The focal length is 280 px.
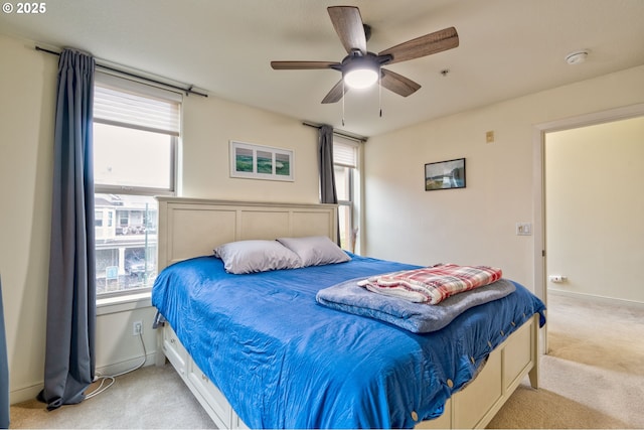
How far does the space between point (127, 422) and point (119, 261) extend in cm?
123

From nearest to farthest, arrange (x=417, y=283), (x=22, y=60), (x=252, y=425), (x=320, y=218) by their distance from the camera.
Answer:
(x=252, y=425) < (x=417, y=283) < (x=22, y=60) < (x=320, y=218)

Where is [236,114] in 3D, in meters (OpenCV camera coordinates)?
(-0.89, -1.05, 2.97)

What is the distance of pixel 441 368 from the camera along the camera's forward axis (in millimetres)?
1055

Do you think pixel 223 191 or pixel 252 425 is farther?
pixel 223 191

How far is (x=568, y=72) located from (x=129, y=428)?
13.1 ft

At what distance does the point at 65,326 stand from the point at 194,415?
108 cm

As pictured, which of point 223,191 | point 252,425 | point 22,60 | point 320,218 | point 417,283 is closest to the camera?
point 252,425

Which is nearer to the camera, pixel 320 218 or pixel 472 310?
pixel 472 310

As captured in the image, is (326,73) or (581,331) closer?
(326,73)

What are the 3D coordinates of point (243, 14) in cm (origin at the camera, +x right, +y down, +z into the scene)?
(-47, -120, 170)

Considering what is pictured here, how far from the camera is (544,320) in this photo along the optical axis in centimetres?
201

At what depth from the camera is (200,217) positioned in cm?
263

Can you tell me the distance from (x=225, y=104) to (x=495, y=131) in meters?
2.80

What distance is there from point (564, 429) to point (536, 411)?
160mm

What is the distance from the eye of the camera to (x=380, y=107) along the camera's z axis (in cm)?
306

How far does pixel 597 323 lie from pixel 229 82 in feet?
15.1

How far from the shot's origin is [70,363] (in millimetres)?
1978

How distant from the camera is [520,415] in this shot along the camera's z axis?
1748 mm

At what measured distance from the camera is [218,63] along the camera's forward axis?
2.23m

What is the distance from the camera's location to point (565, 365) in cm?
234

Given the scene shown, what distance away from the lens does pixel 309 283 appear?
187 cm

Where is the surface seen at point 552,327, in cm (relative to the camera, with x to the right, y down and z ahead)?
(252, 123, 310)
